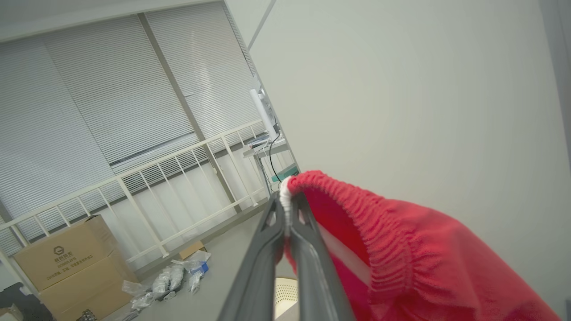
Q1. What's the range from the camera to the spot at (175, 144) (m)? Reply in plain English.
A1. Measured from the camera, the spot at (175, 144) is 1.86 meters away.

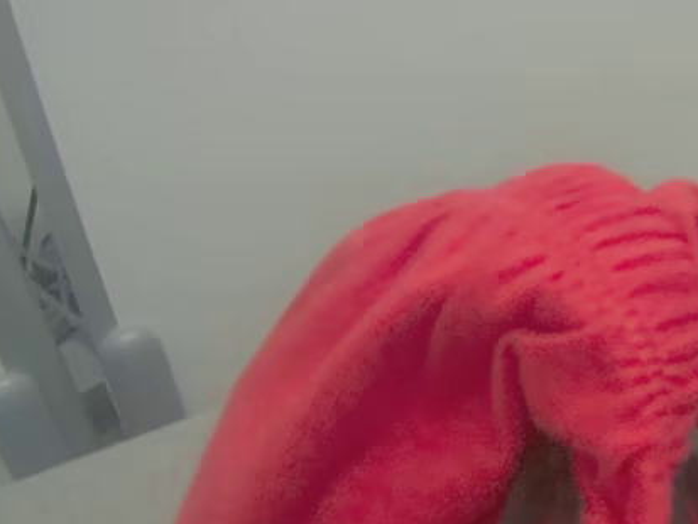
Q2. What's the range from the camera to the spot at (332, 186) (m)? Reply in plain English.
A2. Measured from the camera, the spot at (332, 186) is 0.65 meters away.

